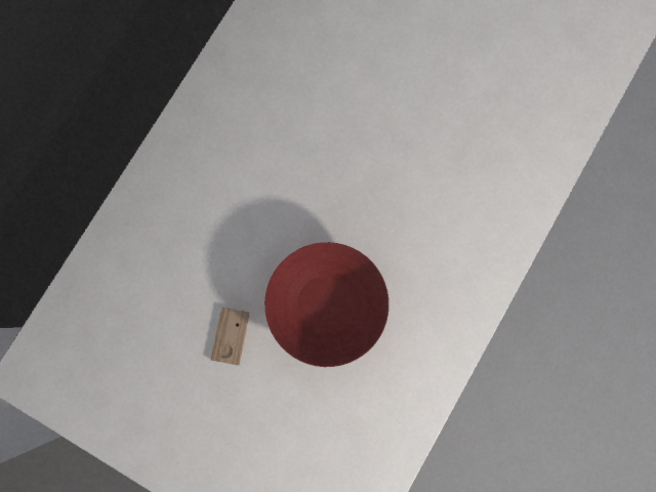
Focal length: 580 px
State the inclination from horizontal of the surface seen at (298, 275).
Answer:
Around 50 deg
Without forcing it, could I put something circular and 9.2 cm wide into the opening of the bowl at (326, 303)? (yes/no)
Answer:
Yes
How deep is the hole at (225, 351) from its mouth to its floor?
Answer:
Around 0.5 cm
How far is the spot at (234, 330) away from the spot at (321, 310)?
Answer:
Around 14.9 cm
